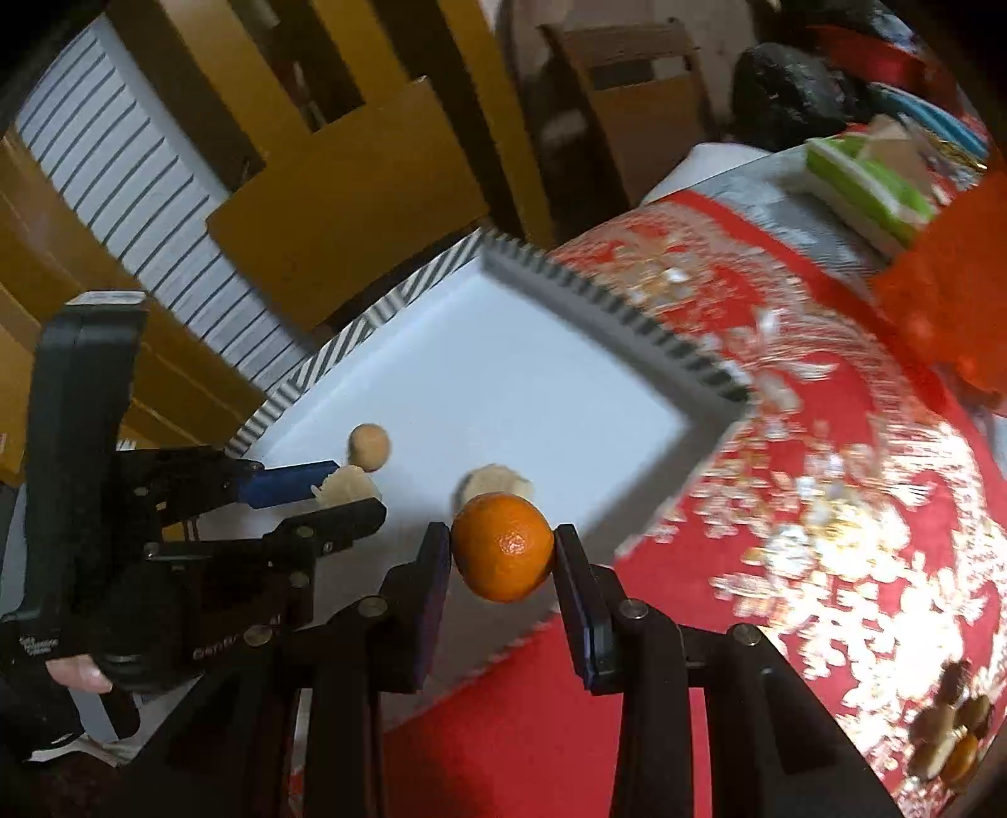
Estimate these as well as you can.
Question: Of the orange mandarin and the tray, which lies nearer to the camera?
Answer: Going with the orange mandarin.

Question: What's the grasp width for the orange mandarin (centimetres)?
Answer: Best guess: 3.0 centimeters.

